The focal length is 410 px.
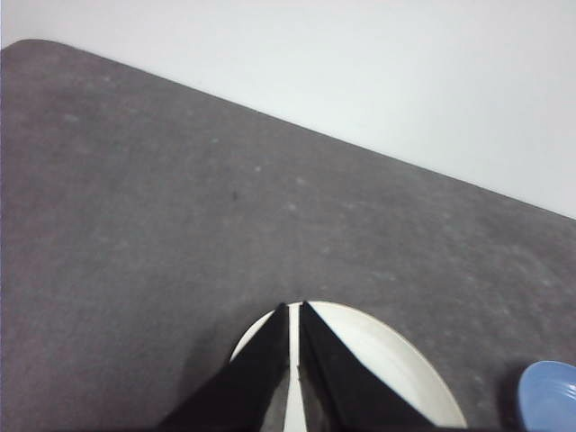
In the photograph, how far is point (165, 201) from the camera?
0.446 meters

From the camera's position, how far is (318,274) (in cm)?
44.8

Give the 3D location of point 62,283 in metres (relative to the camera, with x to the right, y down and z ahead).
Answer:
(-0.182, 0.053, 0.322)

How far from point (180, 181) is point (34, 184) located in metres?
0.146

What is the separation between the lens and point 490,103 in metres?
0.748

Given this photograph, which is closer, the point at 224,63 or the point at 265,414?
the point at 265,414

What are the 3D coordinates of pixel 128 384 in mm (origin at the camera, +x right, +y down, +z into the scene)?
(-114, 116, 282)

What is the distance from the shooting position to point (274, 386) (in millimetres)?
90

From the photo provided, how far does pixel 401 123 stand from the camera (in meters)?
0.761

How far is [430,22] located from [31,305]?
0.660 metres

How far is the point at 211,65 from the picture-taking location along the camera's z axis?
2.210ft

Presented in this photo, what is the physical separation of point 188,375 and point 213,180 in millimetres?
266

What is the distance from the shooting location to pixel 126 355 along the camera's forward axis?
29.7 centimetres

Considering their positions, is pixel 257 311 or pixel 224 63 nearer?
pixel 257 311

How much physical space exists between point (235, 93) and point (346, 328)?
0.479 m

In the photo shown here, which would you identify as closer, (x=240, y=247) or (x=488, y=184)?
(x=240, y=247)

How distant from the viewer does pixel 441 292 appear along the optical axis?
512mm

